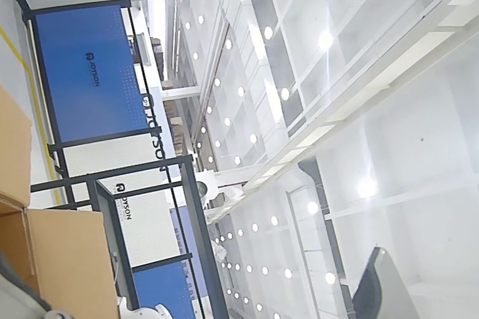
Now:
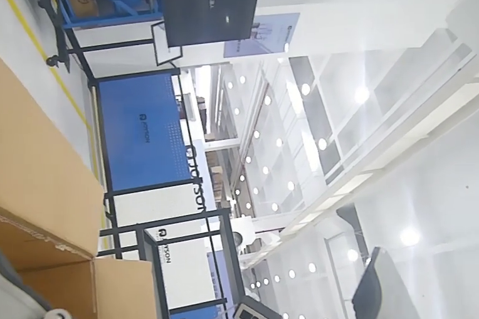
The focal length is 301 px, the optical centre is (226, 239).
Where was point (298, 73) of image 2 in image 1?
[260, 13]
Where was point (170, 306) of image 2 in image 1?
[132, 264]
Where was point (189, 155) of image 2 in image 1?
[145, 104]
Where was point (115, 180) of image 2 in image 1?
[63, 129]
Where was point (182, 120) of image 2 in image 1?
[136, 65]
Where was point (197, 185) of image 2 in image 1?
[156, 138]
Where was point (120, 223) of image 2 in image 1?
[70, 176]
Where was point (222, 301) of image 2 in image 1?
[187, 256]
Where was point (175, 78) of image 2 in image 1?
[125, 12]
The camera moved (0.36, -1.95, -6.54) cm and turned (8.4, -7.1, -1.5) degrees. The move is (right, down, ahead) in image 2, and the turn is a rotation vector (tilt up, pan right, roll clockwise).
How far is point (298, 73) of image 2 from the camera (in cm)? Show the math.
Same point in image 1: (260, 13)
Lens distortion: too large to triangulate
Depth by eye ≈ 491.9 cm
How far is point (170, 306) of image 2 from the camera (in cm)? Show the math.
Same point in image 1: (132, 264)
Lens distortion: small
Without the rotation = (132, 264) rotated by (-8.4, 7.1, 1.5) degrees = (169, 306)
Disparity in x = 169 - 170 = -1 px, too small to triangulate
Depth by eye ≈ 327.6 cm
